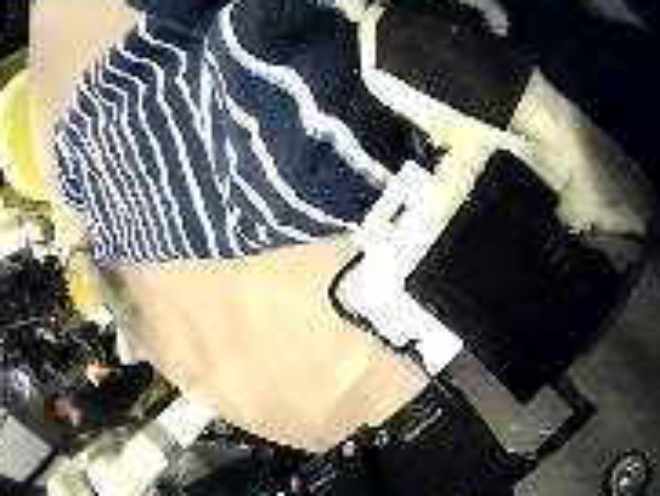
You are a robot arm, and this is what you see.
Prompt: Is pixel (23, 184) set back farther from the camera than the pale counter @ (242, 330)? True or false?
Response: true

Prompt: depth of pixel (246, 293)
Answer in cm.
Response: 23.6 cm

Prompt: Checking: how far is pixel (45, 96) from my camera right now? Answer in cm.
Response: 28.2 cm

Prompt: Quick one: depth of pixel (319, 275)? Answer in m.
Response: 0.194 m

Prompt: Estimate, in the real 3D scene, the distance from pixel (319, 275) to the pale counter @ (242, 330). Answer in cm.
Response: 12.2 cm

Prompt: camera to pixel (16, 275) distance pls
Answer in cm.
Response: 20.7 cm

